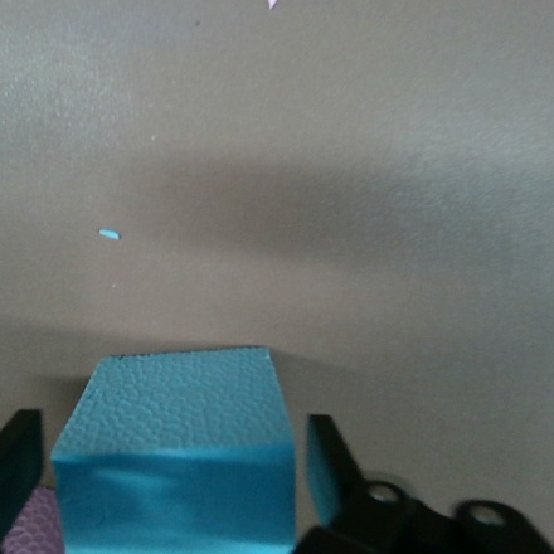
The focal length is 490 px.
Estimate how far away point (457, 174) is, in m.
0.159
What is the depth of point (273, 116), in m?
0.156
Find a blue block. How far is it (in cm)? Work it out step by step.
Location: (171, 456)
Edges: (53, 450), (293, 450)
Size in the image = 293 - 53 = 240 px
True size: about 5.9 cm
Depth = focal length * true size / size in the image = 490 * 5.9 / 240 = 12.0 cm
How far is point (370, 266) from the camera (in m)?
0.166
